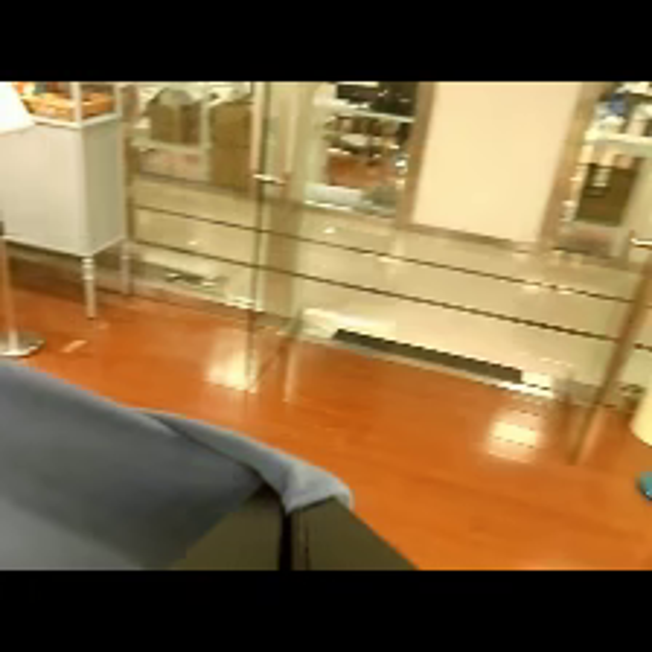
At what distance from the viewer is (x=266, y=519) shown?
15.8 centimetres

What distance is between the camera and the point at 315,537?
0.489 feet
